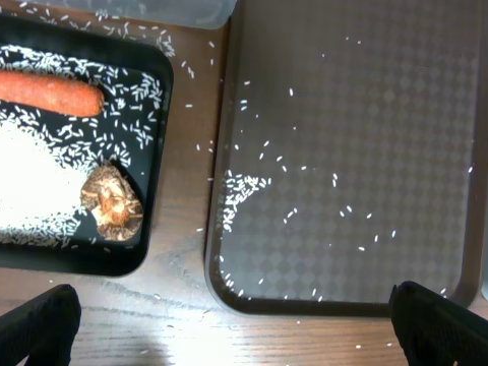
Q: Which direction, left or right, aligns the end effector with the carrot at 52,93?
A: Left
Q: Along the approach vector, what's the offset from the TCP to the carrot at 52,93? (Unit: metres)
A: Around 0.193 metres
